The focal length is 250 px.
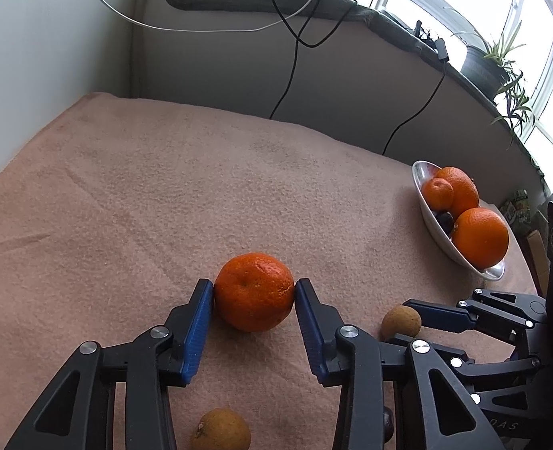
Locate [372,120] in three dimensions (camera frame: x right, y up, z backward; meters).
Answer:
(0.187, 0.196, -0.417)

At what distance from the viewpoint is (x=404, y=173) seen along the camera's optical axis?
0.313 metres

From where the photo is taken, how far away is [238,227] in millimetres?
164

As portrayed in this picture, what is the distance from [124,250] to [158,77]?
0.358 metres

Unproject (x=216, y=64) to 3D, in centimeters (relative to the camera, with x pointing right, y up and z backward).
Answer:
(-9.1, 25.9, -32.8)

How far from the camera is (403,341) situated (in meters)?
0.119

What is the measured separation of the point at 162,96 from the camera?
14.26 inches

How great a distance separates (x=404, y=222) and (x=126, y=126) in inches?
11.61

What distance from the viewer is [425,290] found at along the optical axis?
183 mm

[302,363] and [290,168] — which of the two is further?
[290,168]

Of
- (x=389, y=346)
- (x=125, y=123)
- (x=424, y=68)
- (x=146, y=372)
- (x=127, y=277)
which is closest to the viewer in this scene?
(x=146, y=372)

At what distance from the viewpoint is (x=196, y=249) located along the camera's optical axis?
0.469 ft

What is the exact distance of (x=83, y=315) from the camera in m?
0.093

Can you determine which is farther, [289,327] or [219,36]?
[219,36]

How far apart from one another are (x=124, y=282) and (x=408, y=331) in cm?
17.1

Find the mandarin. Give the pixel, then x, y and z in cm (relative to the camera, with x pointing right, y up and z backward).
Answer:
(254, 290), at (-1.0, -3.0, -10.9)

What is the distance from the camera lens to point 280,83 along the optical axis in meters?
0.359

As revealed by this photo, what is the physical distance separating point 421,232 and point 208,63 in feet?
1.269
